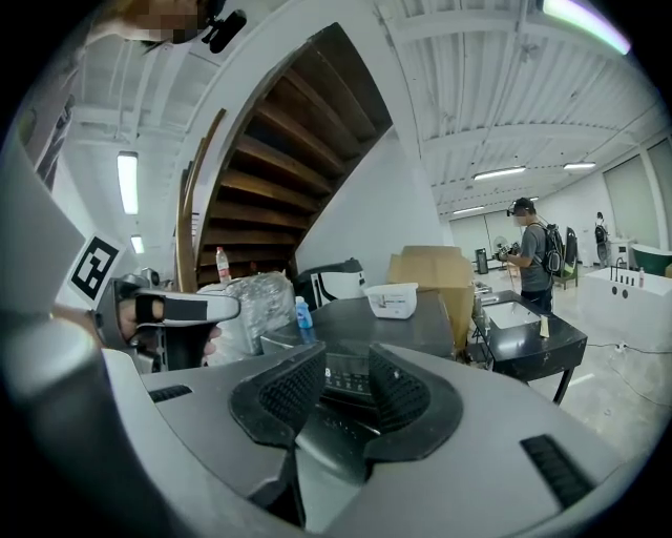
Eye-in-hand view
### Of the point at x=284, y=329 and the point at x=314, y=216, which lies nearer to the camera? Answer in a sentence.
Between the point at x=284, y=329 and the point at x=314, y=216, the one that comes first in depth is the point at x=284, y=329.

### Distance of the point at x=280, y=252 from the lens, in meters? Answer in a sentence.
The camera depth at the point at x=280, y=252 is 2.11 meters.

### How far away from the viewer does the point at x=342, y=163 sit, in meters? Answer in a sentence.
From the lens, the point at x=342, y=163 is about 1.59 meters away.

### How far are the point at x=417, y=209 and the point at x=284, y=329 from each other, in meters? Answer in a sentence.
The straight-line distance between the point at x=417, y=209 and the point at x=284, y=329 is 1.68 meters.

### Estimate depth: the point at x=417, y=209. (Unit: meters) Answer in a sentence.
The z-distance from the camera to the point at x=417, y=209 is 1.56 meters.

